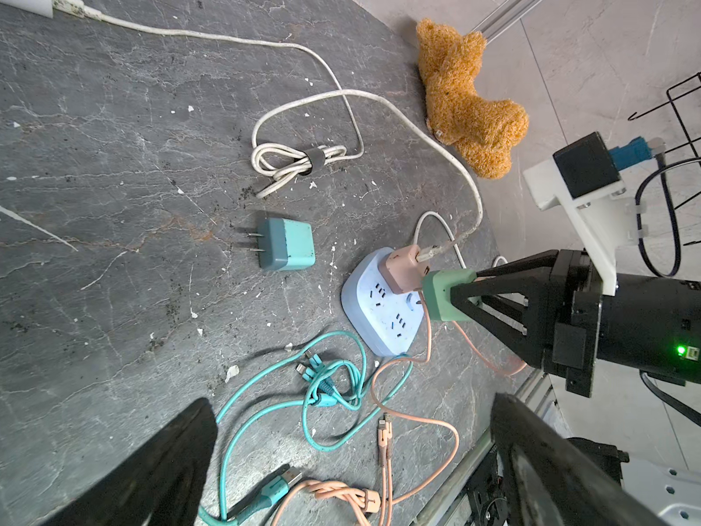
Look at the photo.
**Question:** Looking at this photo, what's the depth of the spot at pixel 45,77?
A) 19.8 centimetres B) 14.0 centimetres C) 9.9 centimetres
**Answer:** A)

**Question:** Which is further into the scene, the spot at pixel 519,433 or the spot at pixel 578,101?
A) the spot at pixel 578,101 B) the spot at pixel 519,433
**Answer:** A)

**Question:** Am I right that the spot at pixel 18,392 is closer to the camera than the spot at pixel 667,436, or not?
A) Yes B) No
**Answer:** A)

**Question:** depth of the spot at pixel 255,485
A) 15.2 centimetres B) 10.2 centimetres C) 22.6 centimetres D) 33.6 centimetres
**Answer:** C)

